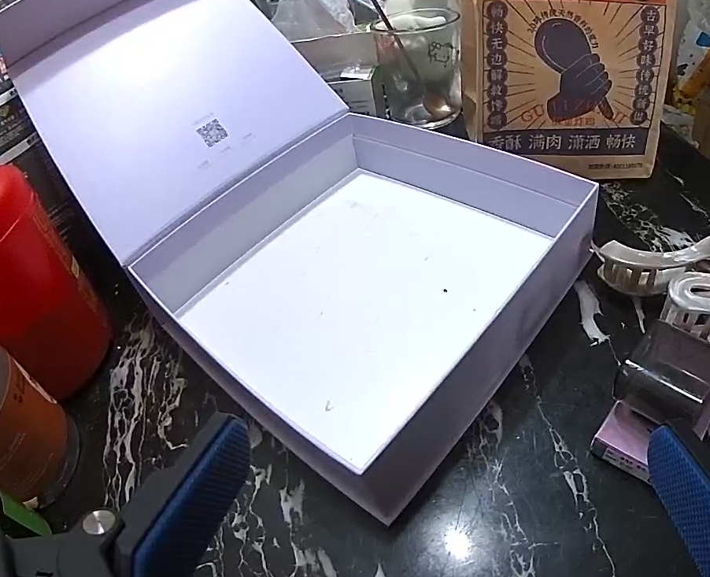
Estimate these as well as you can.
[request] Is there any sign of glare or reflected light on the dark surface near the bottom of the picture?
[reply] Yes, a bright spot of light is reflected on the dark surface.
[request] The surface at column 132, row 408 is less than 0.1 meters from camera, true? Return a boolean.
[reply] false
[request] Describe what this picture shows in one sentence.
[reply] An open, empty pale lilac box sits on a dark marble-patterned surface, surrounded by clutter such as a printed paper bag, a glass, hair clips and a red container, with two blue gripper pads at the bottom.
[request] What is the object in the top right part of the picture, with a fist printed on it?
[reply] It is a brown paper bag with Chinese writing on it.
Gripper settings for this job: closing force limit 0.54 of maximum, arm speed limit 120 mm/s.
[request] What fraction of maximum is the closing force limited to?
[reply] 0.54 of maximum
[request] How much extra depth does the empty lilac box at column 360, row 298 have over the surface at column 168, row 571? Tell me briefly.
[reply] by 0.241 meters
